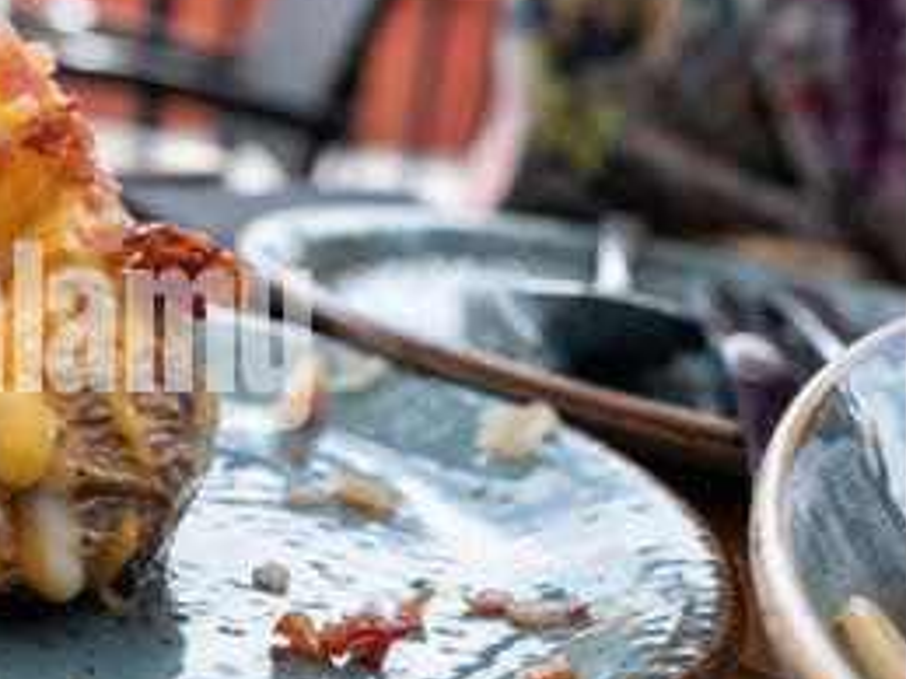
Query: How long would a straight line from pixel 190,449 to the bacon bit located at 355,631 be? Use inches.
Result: They're about 1.8 inches apart.
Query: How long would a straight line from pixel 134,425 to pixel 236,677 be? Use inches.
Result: They're about 1.9 inches apart.
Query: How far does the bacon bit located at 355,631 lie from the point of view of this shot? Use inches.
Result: It's roughly 15.6 inches from the lens.
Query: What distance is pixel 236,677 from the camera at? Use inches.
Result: It's 15.1 inches away.
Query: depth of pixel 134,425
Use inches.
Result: 16.2 inches from the camera.
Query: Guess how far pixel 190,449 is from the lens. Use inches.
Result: 16.5 inches.
